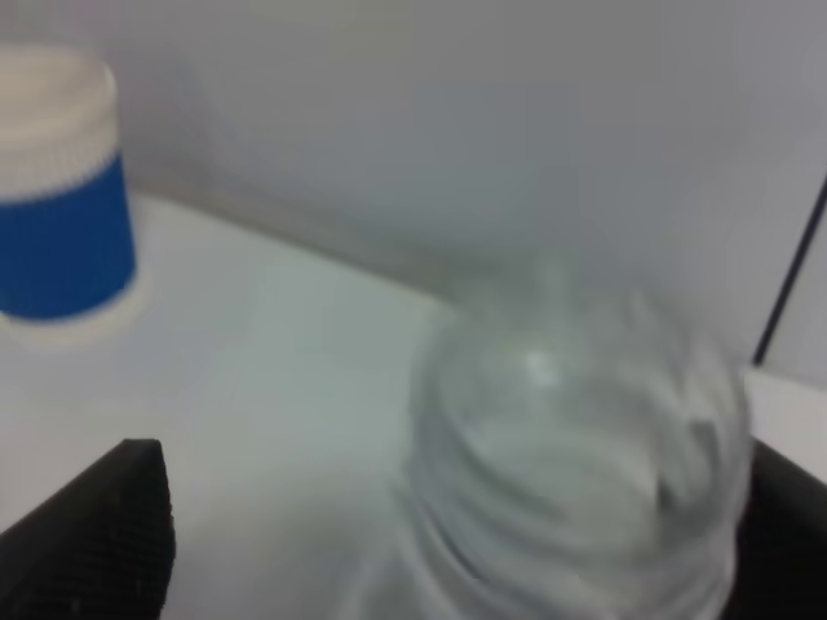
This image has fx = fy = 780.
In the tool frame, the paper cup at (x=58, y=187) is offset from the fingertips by 12.5 centimeters left, 0.5 centimeters up and 18.4 centimeters forward.
